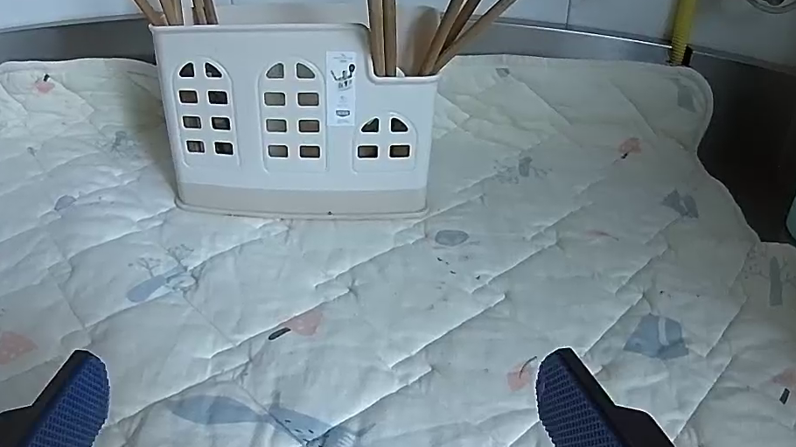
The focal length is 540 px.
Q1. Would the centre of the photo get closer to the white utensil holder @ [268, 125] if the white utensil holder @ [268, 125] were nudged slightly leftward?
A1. no

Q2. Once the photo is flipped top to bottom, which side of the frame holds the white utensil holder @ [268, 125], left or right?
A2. left

